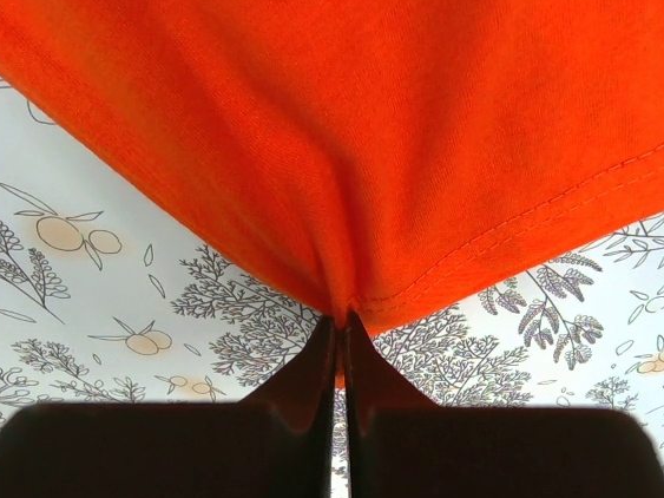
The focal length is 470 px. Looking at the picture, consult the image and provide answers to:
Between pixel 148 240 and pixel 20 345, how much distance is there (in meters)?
0.065

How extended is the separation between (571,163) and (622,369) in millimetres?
112

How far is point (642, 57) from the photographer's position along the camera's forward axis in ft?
0.325

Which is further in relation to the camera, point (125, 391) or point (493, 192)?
point (125, 391)

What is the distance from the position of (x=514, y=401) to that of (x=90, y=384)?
6.58 inches

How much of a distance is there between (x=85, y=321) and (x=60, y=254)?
2.7 centimetres

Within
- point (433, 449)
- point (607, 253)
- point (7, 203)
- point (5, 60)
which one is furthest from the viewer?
point (607, 253)

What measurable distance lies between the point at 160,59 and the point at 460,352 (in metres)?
0.132

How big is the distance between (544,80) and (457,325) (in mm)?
84

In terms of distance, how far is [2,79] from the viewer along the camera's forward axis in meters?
0.096

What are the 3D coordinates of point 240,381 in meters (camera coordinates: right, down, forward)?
(-0.034, 0.049, 0.170)

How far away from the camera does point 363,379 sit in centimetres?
8.9

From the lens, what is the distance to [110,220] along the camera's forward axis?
12.0 centimetres

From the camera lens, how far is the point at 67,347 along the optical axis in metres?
0.151

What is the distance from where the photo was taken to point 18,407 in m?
0.171

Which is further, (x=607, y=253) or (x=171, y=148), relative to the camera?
(x=607, y=253)

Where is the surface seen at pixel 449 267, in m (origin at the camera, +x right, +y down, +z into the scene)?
(0.034, 0.005, 0.133)

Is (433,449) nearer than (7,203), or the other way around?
(433,449)

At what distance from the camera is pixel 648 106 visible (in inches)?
4.20

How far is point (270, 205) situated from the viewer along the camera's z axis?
11.6 cm

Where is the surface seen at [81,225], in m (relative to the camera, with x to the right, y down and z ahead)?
(-0.064, -0.006, 0.121)

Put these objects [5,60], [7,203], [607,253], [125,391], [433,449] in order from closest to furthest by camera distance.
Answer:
1. [433,449]
2. [5,60]
3. [7,203]
4. [607,253]
5. [125,391]

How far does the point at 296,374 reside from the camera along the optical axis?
0.092m
